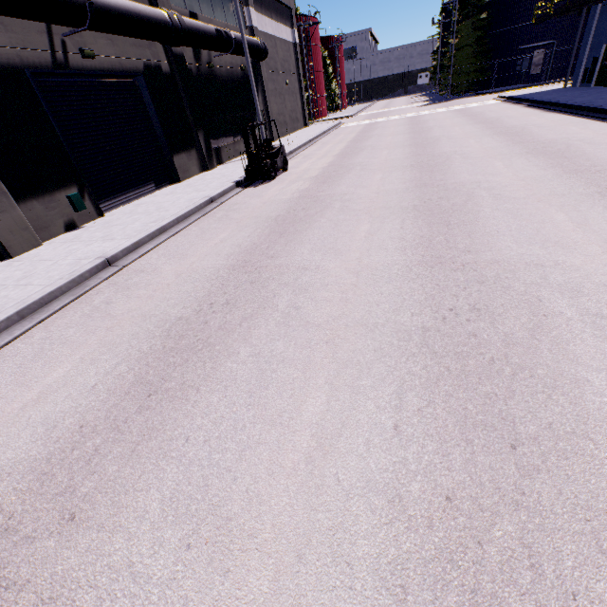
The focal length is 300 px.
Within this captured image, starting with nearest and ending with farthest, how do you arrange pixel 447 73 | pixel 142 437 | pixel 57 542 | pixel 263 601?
pixel 263 601 → pixel 57 542 → pixel 142 437 → pixel 447 73

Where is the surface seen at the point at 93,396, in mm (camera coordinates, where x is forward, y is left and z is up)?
(3779, 2616, -1163)

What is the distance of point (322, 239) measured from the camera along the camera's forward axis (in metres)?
6.85

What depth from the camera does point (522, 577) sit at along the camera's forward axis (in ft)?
6.11

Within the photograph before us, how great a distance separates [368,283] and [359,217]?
3259 mm

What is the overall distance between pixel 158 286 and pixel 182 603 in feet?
17.0

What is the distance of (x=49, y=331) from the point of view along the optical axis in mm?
5324

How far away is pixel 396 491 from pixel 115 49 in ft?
54.8

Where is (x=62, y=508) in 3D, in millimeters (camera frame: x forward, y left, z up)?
(2668, 2122, -1805)

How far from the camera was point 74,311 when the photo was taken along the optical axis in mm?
5816

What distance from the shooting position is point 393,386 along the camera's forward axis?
3.20m

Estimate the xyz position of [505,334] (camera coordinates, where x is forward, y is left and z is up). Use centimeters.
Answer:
(356, -237, -36)

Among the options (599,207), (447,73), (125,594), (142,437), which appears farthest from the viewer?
(447,73)

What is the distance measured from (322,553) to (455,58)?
173ft

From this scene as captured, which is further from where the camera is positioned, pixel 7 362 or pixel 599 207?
pixel 599 207

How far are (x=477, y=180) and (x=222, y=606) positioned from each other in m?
10.3

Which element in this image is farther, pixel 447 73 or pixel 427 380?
pixel 447 73

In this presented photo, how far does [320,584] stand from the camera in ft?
6.50

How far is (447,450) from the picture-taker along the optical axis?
2.57 m

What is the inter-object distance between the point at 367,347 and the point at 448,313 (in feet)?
4.07

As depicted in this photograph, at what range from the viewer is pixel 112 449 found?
3.10 metres

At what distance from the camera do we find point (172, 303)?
17.9ft

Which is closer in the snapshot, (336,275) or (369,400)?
(369,400)
